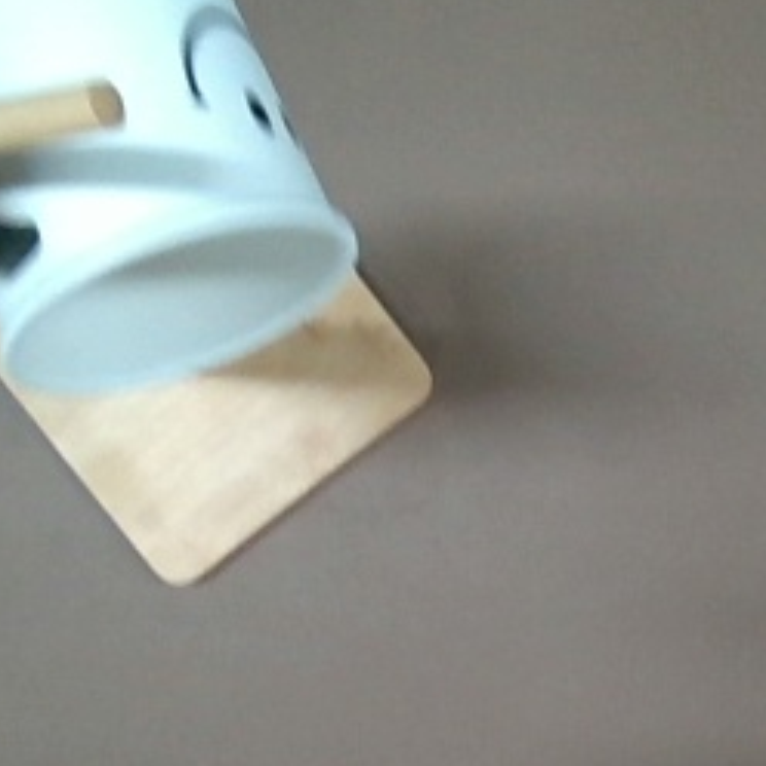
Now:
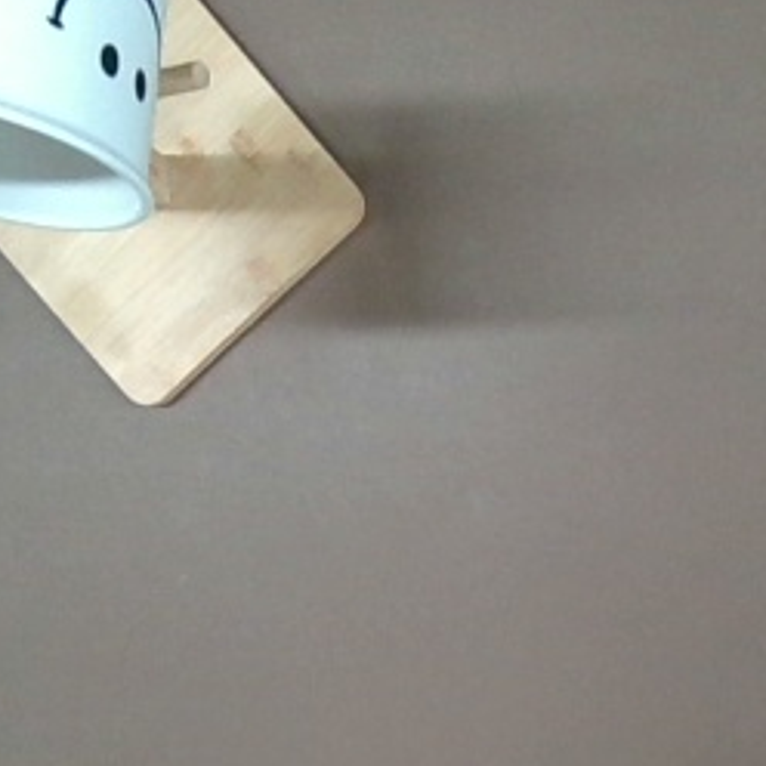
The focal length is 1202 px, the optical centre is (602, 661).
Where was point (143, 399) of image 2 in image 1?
[173, 577]
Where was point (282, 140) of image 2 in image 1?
[348, 310]
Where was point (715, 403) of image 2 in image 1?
out of view
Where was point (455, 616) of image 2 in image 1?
out of view
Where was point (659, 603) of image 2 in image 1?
out of view
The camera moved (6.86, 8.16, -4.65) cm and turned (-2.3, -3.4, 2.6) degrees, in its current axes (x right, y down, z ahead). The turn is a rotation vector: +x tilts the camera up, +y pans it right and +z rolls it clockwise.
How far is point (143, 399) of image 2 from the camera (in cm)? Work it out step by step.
Match in image 1: (173, 577)
Lens distortion: small
With the camera's turn undone = (173, 577) rotated by (2.3, 3.4, -2.6) degrees = (246, 548)
Disparity in y = 548 - 399 = 149 px
Pixels from centre = 548 - 661 = -113 px
Depth = (focal length * move down - pixels from centre * move ahead) / disparity = (1202 * 8.16 - (-113) * (-4.65)) / 149 = (9808.32 - 525.45) / 149 = 9282.87 / 149 = 62.3 cm
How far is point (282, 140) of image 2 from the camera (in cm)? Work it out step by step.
Match in image 1: (348, 310)
Lens distortion: small
With the camera's turn undone = (348, 310) rotated by (2.3, 3.4, -2.6) degrees = (402, 272)
Disparity in y = 272 - 140 = 132 px
Pixels from centre = 272 - 661 = -389 px
Depth = (focal length * move down - pixels from centre * move ahead) / disparity = (1202 * 8.16 - (-389) * (-4.65)) / 132 = (9808.32 - 1808.85) / 132 = 7999.47 / 132 = 60.6 cm
